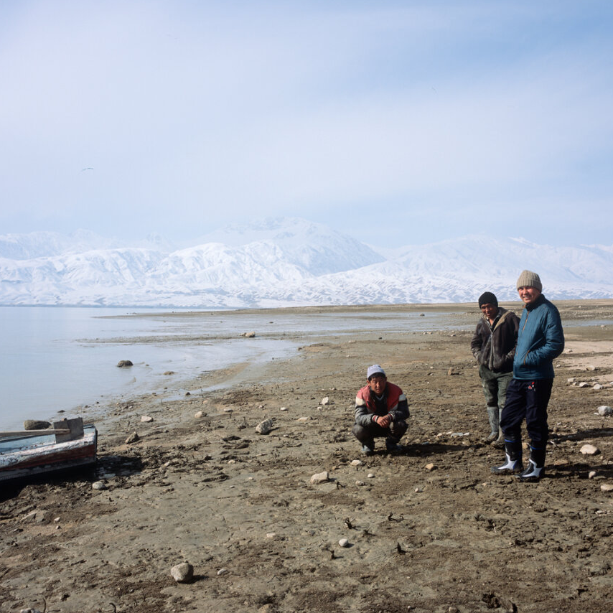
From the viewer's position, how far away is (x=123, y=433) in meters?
10.1

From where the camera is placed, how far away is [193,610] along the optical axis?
12.1ft

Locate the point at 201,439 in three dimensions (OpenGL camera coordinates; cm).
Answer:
(-178, -226, -890)

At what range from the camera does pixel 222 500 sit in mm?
5906

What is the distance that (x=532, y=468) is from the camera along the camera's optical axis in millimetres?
5837

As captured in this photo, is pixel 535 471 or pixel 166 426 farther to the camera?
pixel 166 426

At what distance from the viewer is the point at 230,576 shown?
13.6 ft

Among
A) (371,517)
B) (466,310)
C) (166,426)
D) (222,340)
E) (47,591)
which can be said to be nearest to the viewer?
(47,591)

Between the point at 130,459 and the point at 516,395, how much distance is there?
218 inches

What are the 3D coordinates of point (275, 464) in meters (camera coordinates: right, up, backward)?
(-0.42, -2.16, -7.15)

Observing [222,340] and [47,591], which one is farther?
[222,340]

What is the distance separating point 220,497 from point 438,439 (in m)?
3.55

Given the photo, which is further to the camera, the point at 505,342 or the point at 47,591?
the point at 505,342

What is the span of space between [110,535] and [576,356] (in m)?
16.4

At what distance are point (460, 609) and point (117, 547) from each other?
3113 millimetres

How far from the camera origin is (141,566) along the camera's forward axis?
4.44 m

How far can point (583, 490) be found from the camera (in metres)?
5.45

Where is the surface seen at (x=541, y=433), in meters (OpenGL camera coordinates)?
(2.59, -1.41, -5.80)

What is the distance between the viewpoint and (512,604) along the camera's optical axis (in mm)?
3479

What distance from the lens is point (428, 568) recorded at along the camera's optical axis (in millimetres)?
4062

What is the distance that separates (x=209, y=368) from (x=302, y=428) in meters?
12.0

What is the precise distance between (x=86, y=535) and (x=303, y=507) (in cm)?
218

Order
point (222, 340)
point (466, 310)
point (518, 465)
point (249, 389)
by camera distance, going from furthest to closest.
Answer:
1. point (466, 310)
2. point (222, 340)
3. point (249, 389)
4. point (518, 465)
